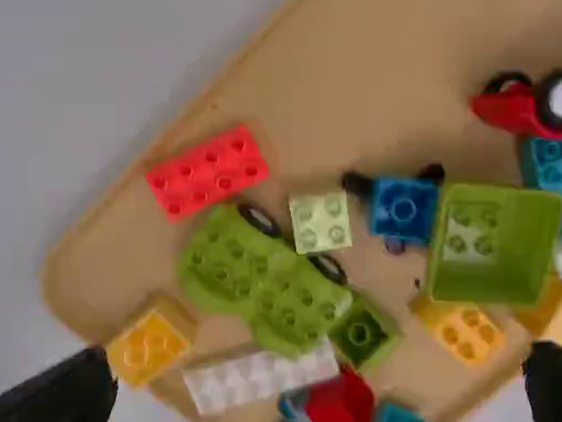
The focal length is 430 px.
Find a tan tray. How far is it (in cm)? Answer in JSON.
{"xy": [359, 80], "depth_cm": 24.5}
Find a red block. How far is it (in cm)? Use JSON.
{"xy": [227, 164], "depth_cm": 24.0}
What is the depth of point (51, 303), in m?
0.27
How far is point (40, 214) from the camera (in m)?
0.26
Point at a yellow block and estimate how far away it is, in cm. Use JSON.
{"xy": [461, 328], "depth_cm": 26.4}
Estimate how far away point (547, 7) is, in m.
0.24
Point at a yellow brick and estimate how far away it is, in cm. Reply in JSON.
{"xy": [149, 347], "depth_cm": 25.7}
